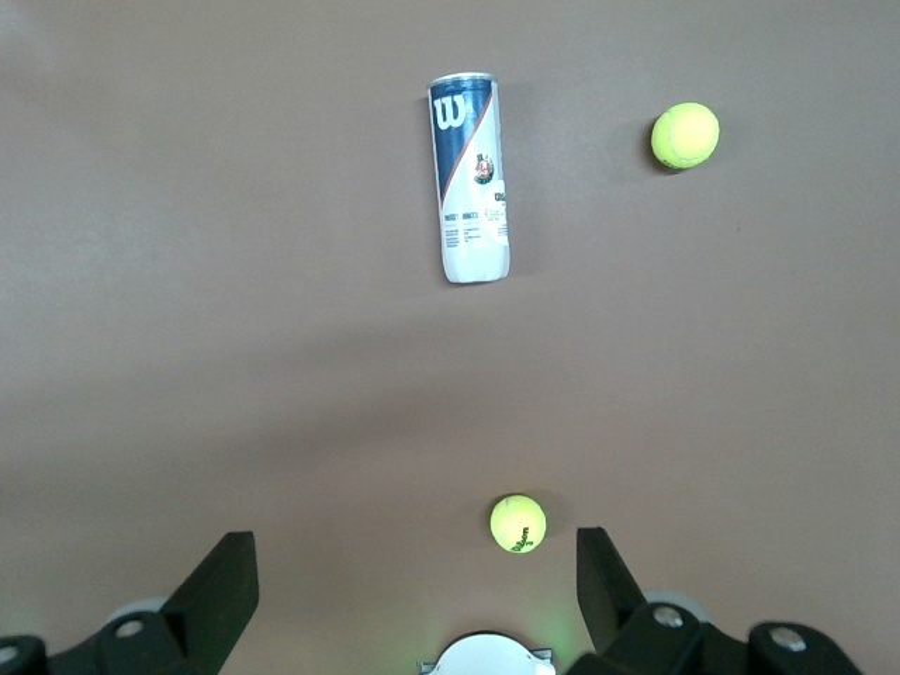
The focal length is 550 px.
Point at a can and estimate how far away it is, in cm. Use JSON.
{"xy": [464, 101], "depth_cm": 54.3}
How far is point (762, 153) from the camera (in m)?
0.606
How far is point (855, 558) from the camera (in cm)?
70.1
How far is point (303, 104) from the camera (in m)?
0.614
